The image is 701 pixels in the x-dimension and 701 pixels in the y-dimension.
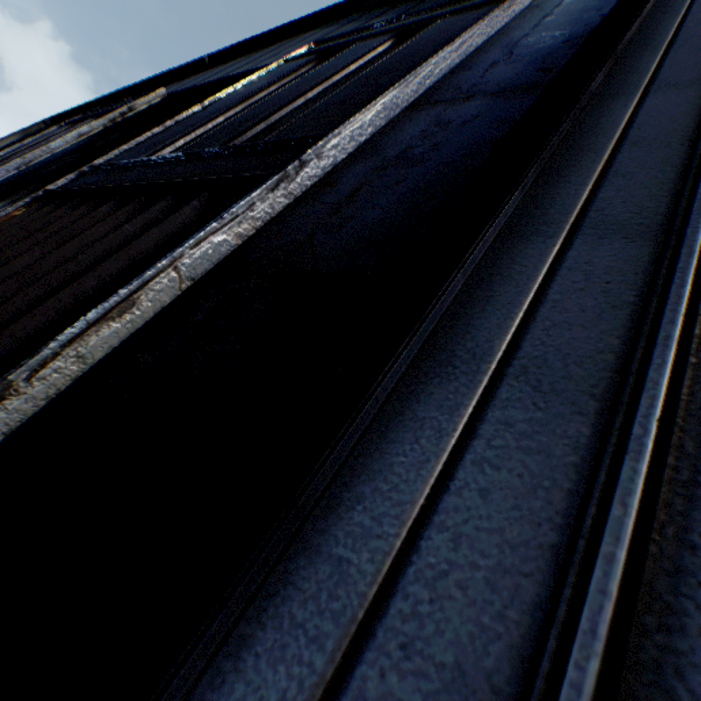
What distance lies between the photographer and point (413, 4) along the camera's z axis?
35.1 ft

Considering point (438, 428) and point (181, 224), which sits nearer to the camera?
point (438, 428)

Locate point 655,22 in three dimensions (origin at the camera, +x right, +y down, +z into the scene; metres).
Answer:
(2.68, -2.88, 3.76)

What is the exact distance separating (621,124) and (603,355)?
195 centimetres

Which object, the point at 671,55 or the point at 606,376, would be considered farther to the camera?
the point at 671,55

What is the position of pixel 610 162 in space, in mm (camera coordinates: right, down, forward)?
(1381, -994, 2266)

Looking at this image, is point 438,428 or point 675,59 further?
point 675,59

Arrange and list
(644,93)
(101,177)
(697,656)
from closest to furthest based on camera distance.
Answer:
1. (697,656)
2. (644,93)
3. (101,177)

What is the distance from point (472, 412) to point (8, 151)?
1746 cm

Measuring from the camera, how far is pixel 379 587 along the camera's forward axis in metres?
1.09

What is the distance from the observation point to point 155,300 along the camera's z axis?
2.60 m

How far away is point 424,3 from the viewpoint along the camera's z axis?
33.5 ft

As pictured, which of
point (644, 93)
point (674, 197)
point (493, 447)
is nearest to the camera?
point (493, 447)

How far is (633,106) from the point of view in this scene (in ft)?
8.76

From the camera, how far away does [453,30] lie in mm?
5510

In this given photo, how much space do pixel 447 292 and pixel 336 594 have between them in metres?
1.05

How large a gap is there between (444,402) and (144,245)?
2643 millimetres

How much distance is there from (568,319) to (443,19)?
22.1ft

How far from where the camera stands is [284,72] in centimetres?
752

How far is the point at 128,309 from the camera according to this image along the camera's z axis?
8.15 feet

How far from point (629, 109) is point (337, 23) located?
539 inches

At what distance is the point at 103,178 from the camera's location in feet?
18.0

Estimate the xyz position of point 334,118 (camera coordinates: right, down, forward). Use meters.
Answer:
(-0.13, -2.14, 4.07)
